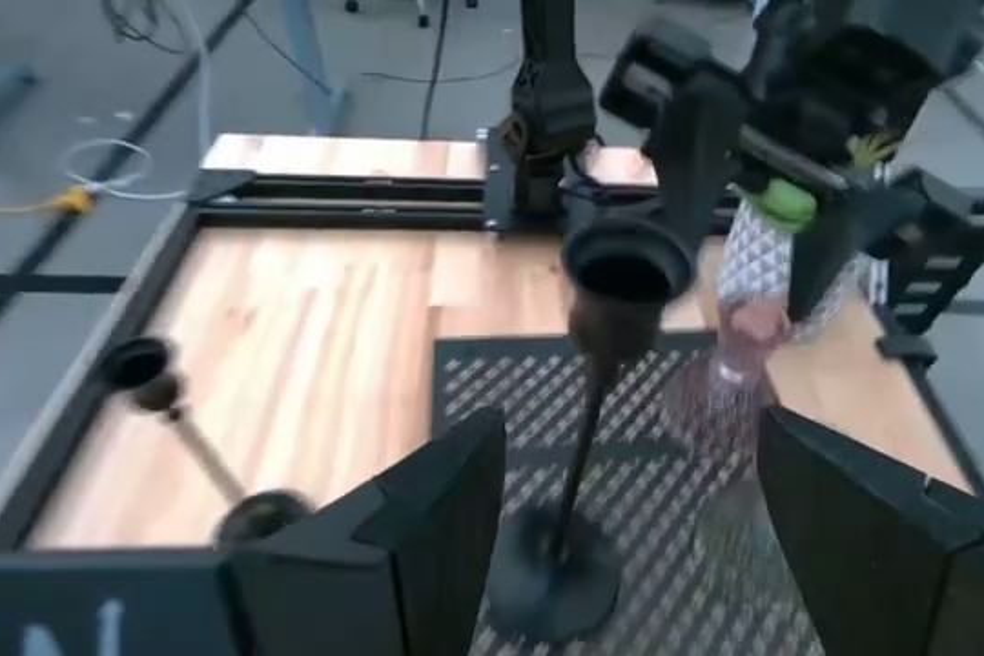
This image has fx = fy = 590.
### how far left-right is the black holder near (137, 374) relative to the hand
Roughly 21.9 cm left for the black holder near (137, 374).

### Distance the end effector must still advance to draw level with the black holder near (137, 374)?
15.3 cm more.

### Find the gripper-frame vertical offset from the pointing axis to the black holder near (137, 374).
The up/down move of the end effector in its own frame that lines it up with the black holder near (137, 374) is 5.6 cm down.

